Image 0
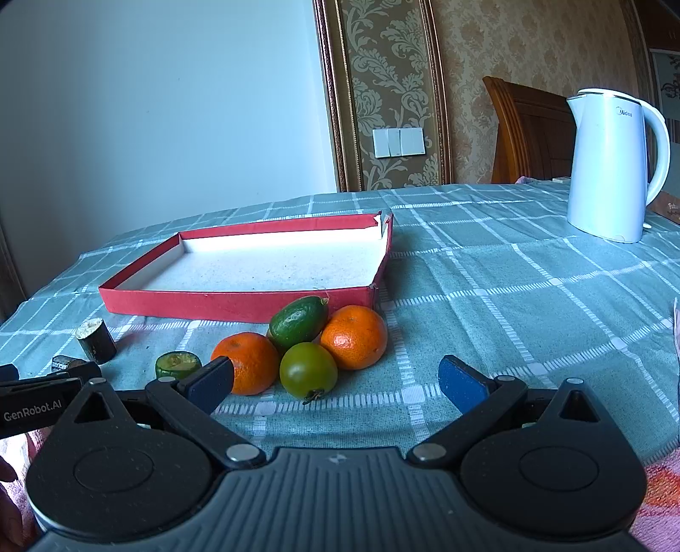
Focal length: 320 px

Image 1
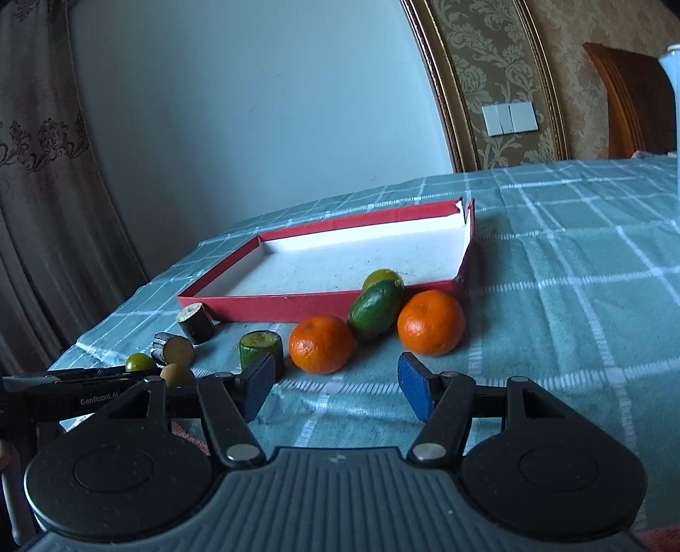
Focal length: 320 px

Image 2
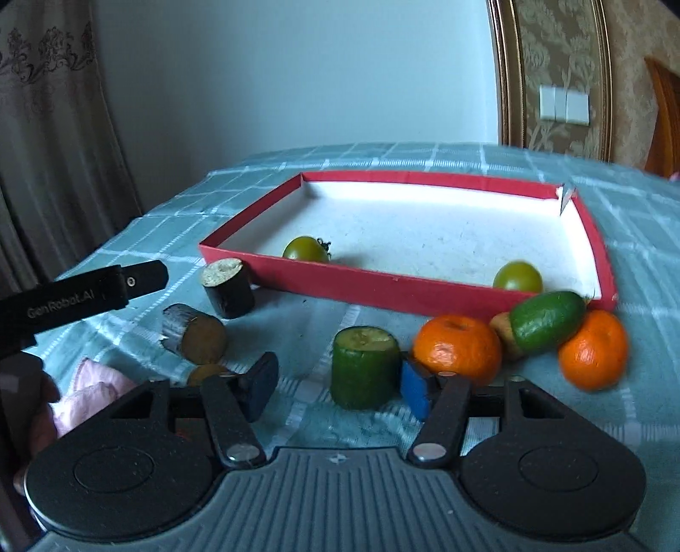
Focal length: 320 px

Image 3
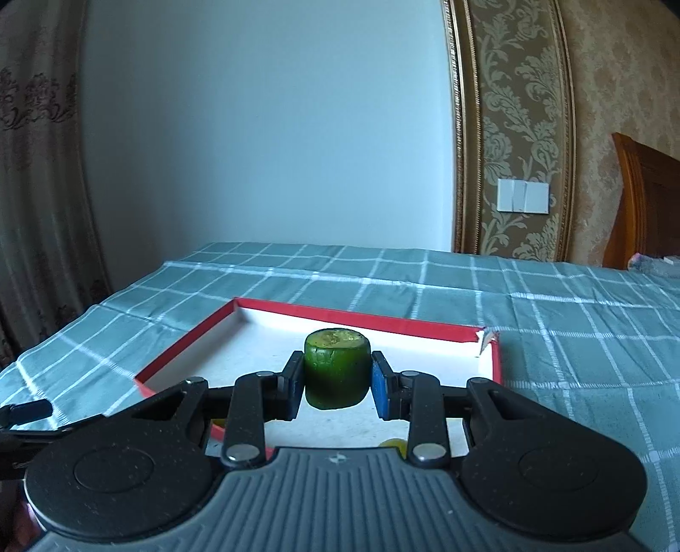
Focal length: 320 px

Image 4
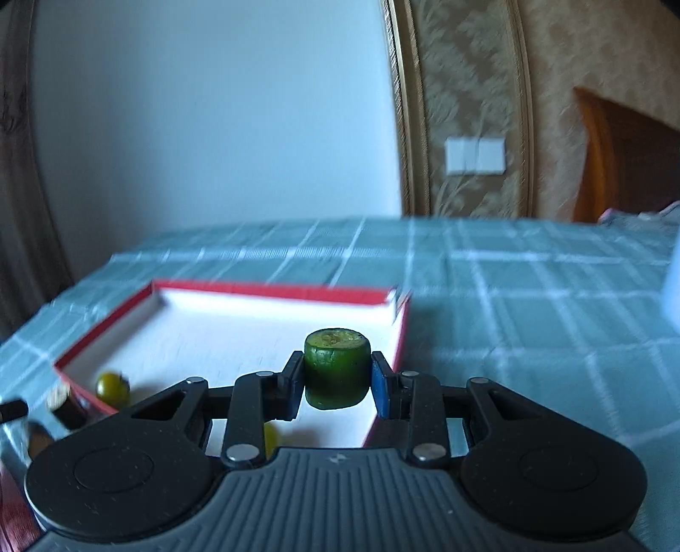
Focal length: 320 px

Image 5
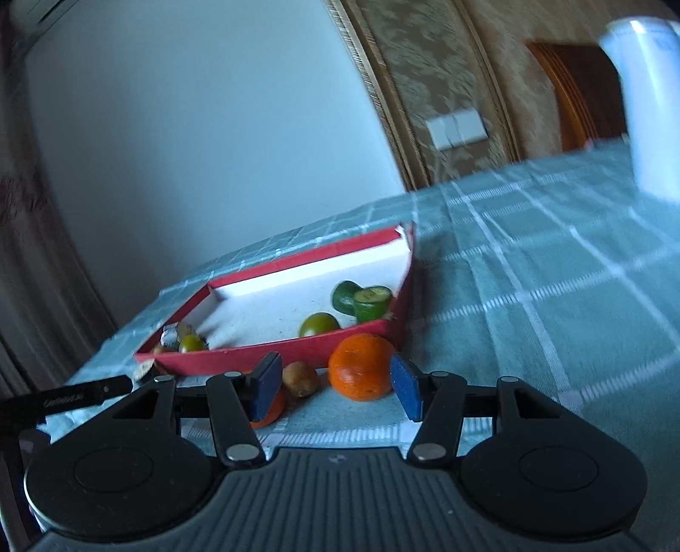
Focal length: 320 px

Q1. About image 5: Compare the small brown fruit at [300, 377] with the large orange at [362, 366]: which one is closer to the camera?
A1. the large orange

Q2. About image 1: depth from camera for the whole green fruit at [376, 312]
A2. roughly 21.2 centimeters

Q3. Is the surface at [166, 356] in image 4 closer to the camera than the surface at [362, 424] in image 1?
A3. no

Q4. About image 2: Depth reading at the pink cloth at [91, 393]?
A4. roughly 15.5 centimeters

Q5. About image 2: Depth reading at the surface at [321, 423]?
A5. roughly 14.6 centimeters

